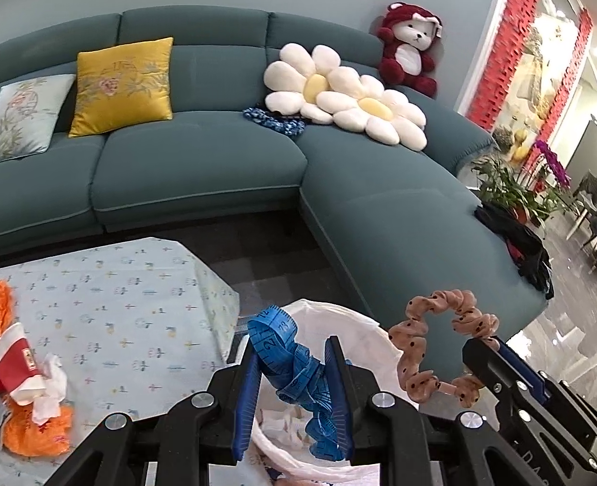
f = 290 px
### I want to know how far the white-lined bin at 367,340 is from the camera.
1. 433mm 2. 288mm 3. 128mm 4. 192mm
1.

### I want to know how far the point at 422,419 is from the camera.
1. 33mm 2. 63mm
2.

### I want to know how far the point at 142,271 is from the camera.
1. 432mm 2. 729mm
1.

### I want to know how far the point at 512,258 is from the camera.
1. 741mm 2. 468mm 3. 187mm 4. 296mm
1.

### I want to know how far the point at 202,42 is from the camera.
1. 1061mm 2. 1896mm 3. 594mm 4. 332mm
1.

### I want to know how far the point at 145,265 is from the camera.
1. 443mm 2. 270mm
1.

